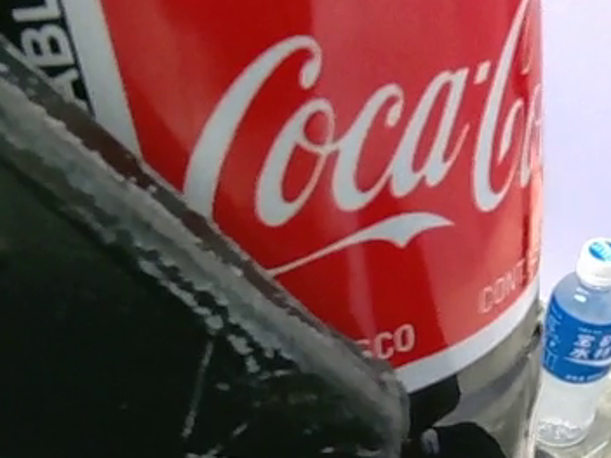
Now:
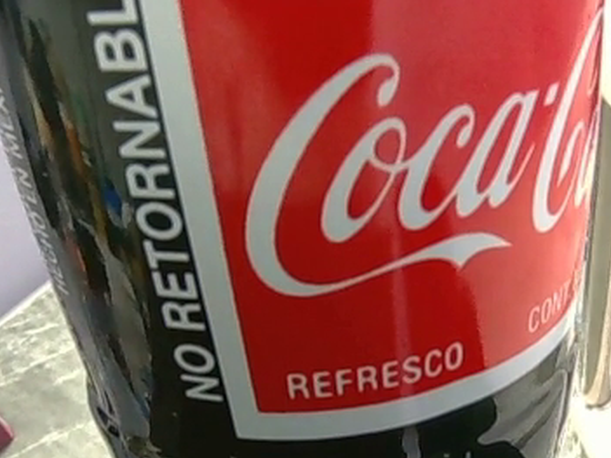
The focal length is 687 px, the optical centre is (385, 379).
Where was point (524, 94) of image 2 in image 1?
moved
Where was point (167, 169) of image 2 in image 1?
moved
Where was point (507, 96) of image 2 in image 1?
moved
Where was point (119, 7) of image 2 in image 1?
moved
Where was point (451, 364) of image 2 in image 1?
moved
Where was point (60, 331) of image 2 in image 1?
hidden
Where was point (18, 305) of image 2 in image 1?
out of view
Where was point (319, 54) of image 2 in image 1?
moved
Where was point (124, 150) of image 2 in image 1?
moved
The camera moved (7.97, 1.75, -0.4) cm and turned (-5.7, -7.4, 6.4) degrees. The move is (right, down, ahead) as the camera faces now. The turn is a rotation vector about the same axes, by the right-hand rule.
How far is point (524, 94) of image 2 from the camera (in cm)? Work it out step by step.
In image 1: it moved, so can't triangulate
Estimated depth: about 5.6 cm
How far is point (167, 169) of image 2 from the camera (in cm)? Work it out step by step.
In image 1: it moved, so can't triangulate
Estimated depth: about 5.1 cm
